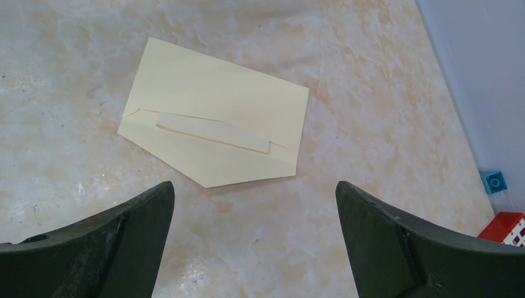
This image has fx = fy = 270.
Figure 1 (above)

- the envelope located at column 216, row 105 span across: 0.221 m
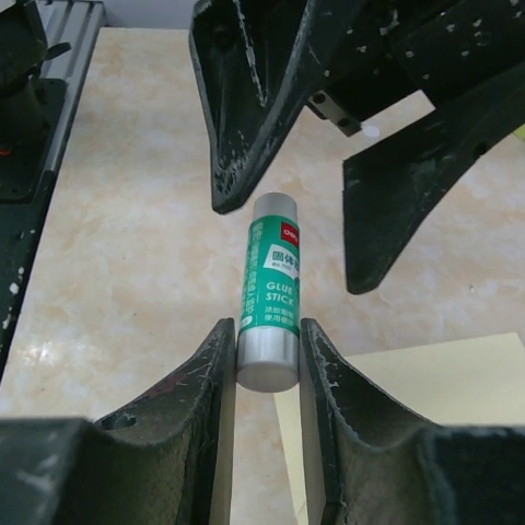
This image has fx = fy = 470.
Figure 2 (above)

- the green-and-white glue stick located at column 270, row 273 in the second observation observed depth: 0.152 m
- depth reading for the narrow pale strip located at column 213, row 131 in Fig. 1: 0.334 m
